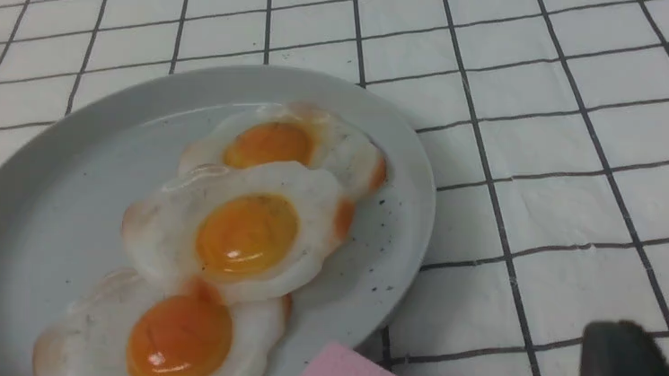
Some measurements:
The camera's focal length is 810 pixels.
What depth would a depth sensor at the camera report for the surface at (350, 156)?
Approximately 13.4 inches.
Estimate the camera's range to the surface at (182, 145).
Approximately 14.6 inches.
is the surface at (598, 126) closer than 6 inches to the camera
No.
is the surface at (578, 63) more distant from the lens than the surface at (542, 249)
Yes.
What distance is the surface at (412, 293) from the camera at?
Approximately 11.6 inches.
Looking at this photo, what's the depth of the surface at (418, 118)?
Approximately 14.5 inches.
